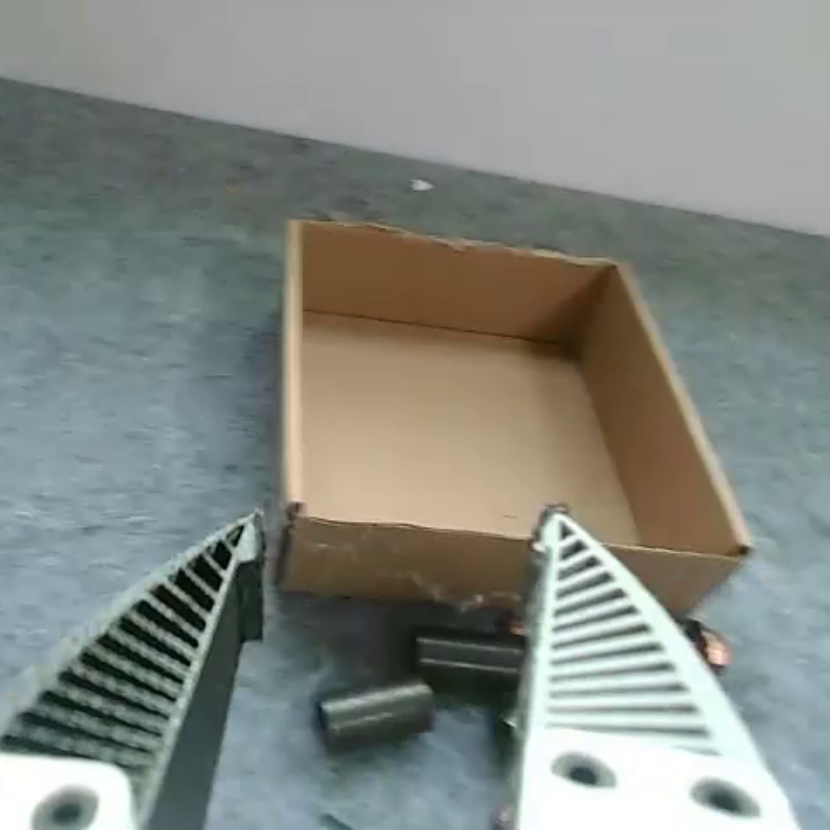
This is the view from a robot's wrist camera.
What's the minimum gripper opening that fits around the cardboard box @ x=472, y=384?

From the image, the width of the cardboard box @ x=472, y=384 is estimated at 15.2 centimeters.

